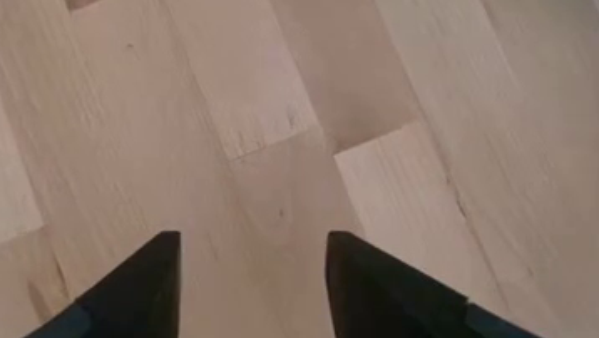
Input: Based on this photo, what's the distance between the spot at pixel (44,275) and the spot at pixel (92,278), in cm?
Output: About 2.5cm.
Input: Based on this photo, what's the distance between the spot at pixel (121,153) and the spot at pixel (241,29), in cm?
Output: About 8.4cm.
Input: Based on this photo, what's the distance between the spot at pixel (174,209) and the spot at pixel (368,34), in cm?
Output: About 12.5cm.
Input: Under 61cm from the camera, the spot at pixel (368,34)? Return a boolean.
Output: true
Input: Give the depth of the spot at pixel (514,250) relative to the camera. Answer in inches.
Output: It's 10.4in away.
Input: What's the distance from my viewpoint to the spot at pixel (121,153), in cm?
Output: 24.9cm or so.
